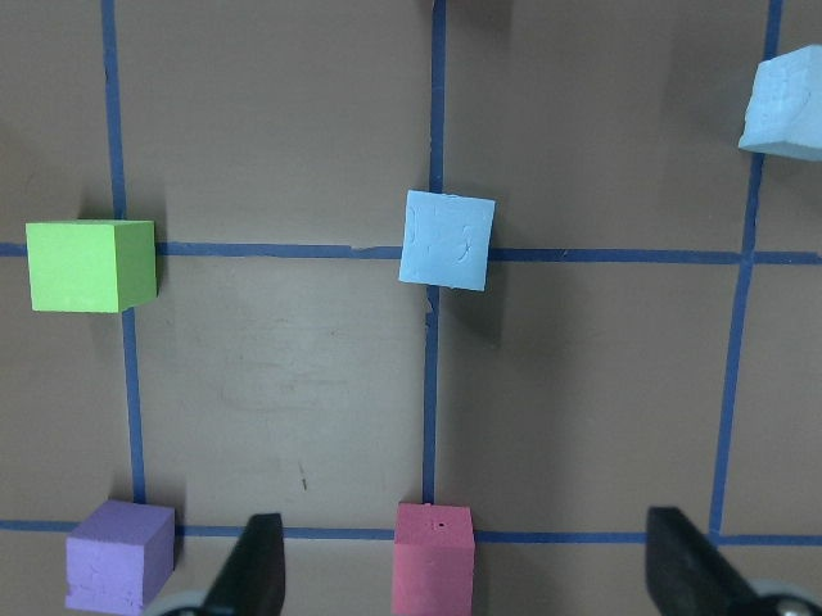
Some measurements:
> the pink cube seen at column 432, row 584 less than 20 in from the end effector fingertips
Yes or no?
yes
